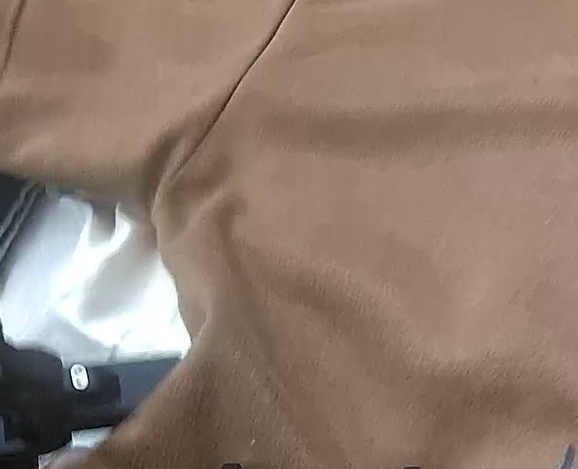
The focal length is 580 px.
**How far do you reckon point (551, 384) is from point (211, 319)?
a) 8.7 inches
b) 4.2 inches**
b) 4.2 inches

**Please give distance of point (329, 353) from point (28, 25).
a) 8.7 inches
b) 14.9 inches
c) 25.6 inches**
a) 8.7 inches

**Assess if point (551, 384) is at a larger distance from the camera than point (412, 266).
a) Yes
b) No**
b) No

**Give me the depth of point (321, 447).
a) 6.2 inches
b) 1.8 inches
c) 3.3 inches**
a) 6.2 inches

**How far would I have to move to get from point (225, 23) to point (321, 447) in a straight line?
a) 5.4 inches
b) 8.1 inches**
b) 8.1 inches

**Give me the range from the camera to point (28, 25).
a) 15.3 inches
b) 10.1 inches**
b) 10.1 inches

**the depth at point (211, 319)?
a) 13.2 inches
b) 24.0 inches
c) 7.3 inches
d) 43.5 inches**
c) 7.3 inches

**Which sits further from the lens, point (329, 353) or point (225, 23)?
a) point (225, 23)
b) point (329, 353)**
a) point (225, 23)

